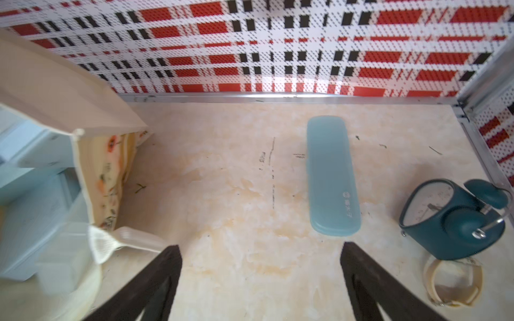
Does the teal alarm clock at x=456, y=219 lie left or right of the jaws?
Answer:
Right
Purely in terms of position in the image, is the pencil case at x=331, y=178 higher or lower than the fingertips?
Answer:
Higher
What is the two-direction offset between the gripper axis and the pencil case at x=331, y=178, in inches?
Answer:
Right by 4.8 in, down by 3.1 in
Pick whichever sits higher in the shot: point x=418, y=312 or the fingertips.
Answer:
The fingertips
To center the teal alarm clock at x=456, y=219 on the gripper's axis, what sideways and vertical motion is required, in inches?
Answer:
Right by 8.4 in, down by 2.2 in
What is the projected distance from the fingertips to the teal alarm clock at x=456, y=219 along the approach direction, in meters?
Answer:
0.086 m
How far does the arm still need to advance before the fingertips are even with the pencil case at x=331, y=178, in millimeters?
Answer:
200 mm
